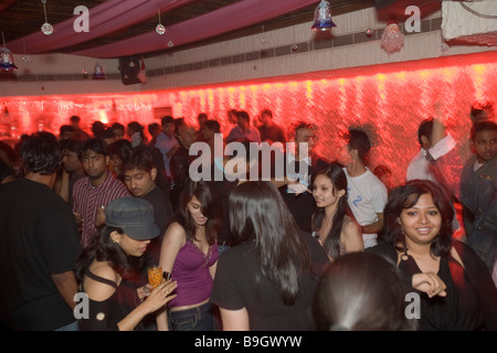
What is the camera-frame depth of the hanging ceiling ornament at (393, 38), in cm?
479.5
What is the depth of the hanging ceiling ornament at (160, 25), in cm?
390.4
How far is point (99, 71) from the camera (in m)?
7.322
